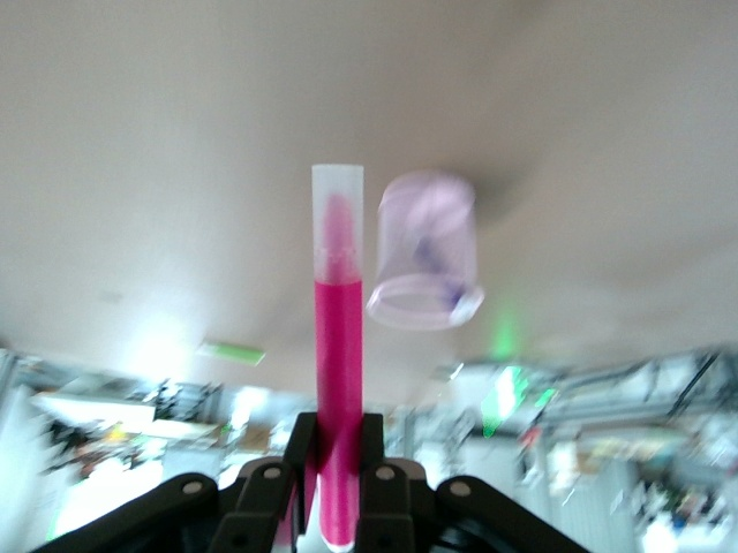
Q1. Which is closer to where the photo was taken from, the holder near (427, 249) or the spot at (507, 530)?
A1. The spot at (507, 530).

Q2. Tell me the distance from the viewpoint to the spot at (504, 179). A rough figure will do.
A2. 0.37 m.

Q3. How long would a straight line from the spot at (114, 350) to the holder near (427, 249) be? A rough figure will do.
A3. 0.96 m.

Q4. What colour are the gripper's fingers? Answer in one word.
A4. Black

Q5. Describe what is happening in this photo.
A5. A black gripper is holding a capped marker upright over a pale, plain surface. A translucent cup-like container with something dark inside stands on that surface. The background is a blurry, cluttered room with bright lights.

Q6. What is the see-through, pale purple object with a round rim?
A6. It looks like a clear, cup-shaped container.

